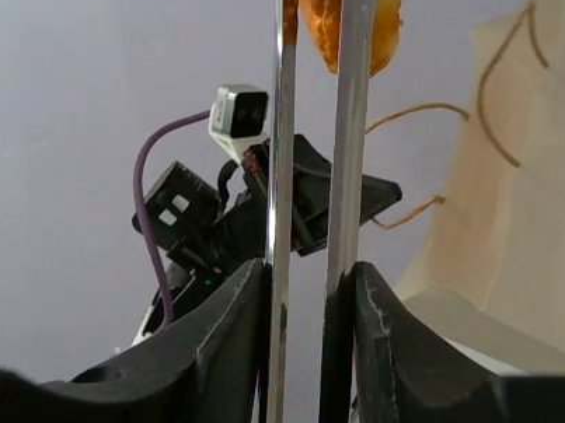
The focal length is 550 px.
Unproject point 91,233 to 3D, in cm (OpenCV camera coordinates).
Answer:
(-28.4, 3.3, 85.3)

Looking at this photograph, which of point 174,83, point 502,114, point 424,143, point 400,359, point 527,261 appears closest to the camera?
point 400,359

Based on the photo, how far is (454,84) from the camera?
0.90 metres

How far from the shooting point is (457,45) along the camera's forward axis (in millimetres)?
886

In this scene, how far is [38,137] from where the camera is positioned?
2.674ft

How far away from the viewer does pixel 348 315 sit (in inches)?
5.10

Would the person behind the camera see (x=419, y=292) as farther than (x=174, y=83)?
No

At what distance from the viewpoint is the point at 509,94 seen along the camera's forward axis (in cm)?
36.0

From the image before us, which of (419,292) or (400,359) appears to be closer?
(400,359)

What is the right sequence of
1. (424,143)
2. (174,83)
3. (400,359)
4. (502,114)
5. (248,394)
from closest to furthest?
1. (400,359)
2. (248,394)
3. (502,114)
4. (174,83)
5. (424,143)

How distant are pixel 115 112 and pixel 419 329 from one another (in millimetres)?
791

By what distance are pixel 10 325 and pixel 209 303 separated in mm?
868

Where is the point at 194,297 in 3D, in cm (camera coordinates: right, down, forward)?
(-8.1, 7.9, 51.7)

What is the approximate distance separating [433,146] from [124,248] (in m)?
0.53

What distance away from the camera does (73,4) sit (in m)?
0.78

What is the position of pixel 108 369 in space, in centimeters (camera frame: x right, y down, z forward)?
(-2.4, 2.2, 7.9)

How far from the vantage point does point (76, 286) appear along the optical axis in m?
0.87

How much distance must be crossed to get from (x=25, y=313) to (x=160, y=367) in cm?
88.0

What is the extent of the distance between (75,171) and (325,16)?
29.67 inches

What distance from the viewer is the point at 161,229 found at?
0.50m

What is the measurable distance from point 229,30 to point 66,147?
0.956ft

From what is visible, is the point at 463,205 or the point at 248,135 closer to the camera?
the point at 463,205

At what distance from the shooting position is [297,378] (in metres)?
0.99
